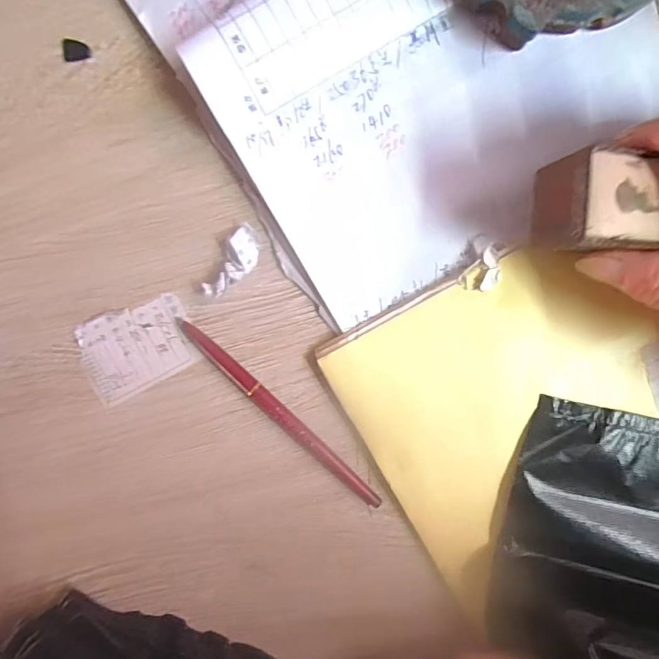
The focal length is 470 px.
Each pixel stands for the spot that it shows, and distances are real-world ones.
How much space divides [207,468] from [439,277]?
166 mm

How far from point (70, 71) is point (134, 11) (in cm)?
4.7

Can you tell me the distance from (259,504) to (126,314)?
0.423 feet

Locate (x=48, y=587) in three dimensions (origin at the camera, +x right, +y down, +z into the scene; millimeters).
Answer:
(-171, 157, 286)

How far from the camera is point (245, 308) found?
25.2cm

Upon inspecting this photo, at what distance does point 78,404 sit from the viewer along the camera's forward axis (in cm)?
26.9

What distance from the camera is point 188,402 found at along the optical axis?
260 millimetres

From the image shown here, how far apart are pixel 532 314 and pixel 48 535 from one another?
30.3 centimetres

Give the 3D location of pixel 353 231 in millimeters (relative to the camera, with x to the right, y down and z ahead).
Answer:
(12, -49, 236)

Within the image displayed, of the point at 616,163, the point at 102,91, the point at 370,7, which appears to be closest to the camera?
the point at 616,163

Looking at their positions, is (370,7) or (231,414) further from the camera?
(231,414)

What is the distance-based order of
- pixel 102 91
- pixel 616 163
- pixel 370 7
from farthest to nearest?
pixel 102 91
pixel 370 7
pixel 616 163

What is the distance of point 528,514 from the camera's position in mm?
241

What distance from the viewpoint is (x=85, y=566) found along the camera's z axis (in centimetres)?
28.2

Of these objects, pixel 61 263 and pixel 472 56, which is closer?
pixel 472 56

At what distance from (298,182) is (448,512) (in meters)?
0.188

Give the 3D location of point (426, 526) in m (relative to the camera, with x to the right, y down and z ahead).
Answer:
(0.052, 0.105, 0.252)

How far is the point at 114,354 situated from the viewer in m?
0.262

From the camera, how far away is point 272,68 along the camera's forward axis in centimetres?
21.3

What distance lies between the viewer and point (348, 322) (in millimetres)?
243

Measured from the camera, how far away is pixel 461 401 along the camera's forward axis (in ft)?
0.775

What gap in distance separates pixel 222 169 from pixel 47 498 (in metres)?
0.219

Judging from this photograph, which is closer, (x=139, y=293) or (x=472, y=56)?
(x=472, y=56)
